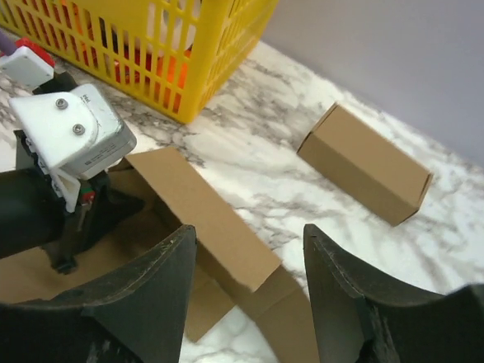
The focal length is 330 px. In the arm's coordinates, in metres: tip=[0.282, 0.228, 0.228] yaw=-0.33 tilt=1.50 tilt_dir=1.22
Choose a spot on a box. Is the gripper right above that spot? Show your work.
Box: pixel (352, 155)
Going straight down, the gripper lands at: (187, 332)
Error right in the image ≈ 0.190 m
Error up in the image ≈ 0.229 m
Image right, in the arm's axes = (cos(yaw), sin(yaw)) = (cos(-0.33), sin(-0.33)) = (0.946, -0.324)
Image up, in the arm's axes = (-sin(yaw), cos(yaw)) = (0.324, 0.946)
Move = error right × image right + error up × image up = 0.190 × (0.946, -0.324) + 0.229 × (0.324, 0.946) = (0.254, 0.155) m
Goal = tip + move = (0.282, 0.228) + (0.254, 0.155) = (0.536, 0.383) m
Length of the move = √(0.254² + 0.155²) = 0.298 m
Lined up (within 0.02 m)? 0.298 ≥ 0.02, so no
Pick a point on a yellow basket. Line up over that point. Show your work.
Yellow basket: pixel (196, 35)
Going straight down, the gripper lands at: (187, 332)
Error right in the image ≈ -0.042 m, after correcting for the viewing angle (in raw pixels, the point is right of the landing spot)
Error up in the image ≈ 0.240 m
Image right, in the arm's axes = (cos(yaw), sin(yaw)) = (cos(-0.33), sin(-0.33)) = (0.946, -0.324)
Image up, in the arm's axes = (-sin(yaw), cos(yaw)) = (0.324, 0.946)
Move = error right × image right + error up × image up = -0.042 × (0.946, -0.324) + 0.240 × (0.324, 0.946) = (0.038, 0.241) m
Goal = tip + move = (0.282, 0.228) + (0.038, 0.241) = (0.320, 0.469) m
Length of the move = √(0.038² + 0.241²) = 0.244 m
Lined up before the move (within 0.02 m)? 0.244 ≥ 0.02, so no
